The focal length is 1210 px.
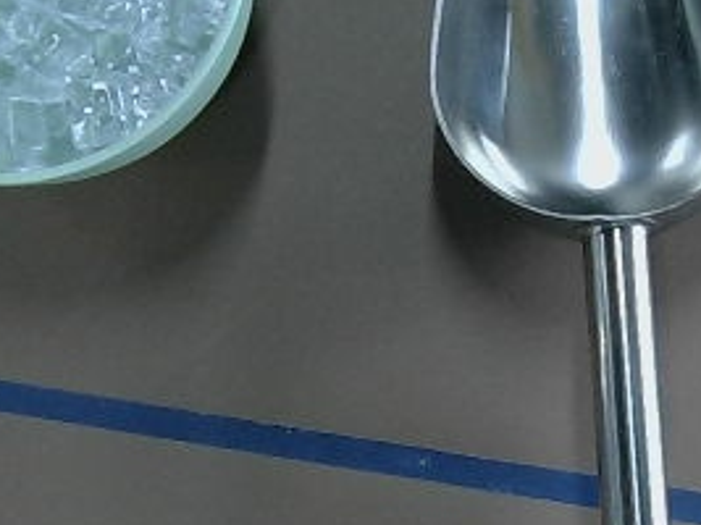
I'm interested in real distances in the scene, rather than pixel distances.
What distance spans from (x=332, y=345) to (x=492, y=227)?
62 millimetres

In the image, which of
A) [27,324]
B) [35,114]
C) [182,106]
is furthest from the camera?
[27,324]

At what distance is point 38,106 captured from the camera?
0.371m

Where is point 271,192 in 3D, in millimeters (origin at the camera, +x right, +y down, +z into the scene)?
(-24, -21, 396)

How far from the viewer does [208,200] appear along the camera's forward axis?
0.400 meters

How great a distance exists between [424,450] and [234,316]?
73mm

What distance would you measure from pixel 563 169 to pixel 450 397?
80 mm

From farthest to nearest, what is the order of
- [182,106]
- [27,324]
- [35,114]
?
[27,324], [35,114], [182,106]

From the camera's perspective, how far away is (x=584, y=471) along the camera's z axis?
1.193ft

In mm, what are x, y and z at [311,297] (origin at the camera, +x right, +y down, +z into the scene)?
(-12, 11, 389)

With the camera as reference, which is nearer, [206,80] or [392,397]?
[206,80]

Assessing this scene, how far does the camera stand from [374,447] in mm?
377

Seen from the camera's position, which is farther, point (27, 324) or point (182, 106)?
point (27, 324)

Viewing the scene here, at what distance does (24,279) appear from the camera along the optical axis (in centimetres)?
40.7

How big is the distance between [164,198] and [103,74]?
0.161 ft

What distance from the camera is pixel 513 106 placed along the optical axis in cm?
35.5

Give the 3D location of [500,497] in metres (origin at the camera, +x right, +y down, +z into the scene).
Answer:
(0.045, 0.072, 0.368)

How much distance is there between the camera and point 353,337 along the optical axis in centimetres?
38.4

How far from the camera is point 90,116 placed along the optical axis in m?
0.364

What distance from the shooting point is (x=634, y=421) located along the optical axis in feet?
1.026

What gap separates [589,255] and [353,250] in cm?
8.6

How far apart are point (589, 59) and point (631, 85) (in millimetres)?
15
